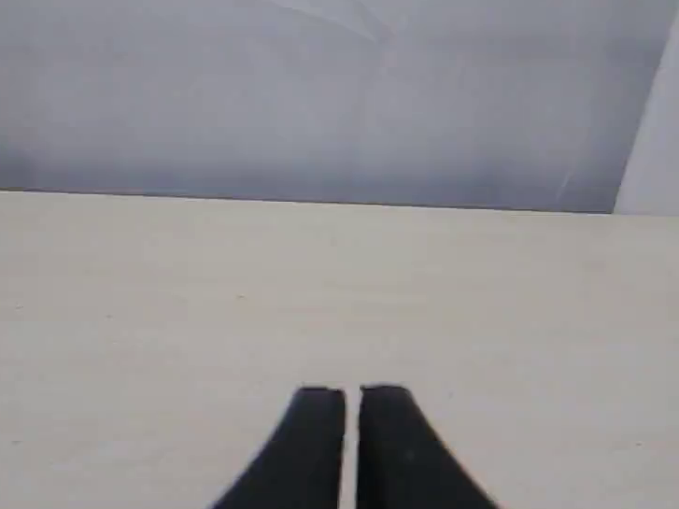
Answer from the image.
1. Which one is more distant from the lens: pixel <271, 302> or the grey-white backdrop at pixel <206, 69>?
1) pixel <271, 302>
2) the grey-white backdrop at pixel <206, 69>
2
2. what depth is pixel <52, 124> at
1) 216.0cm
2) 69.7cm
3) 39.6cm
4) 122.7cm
2
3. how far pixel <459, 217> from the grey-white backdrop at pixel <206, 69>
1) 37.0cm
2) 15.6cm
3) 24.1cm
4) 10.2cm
3
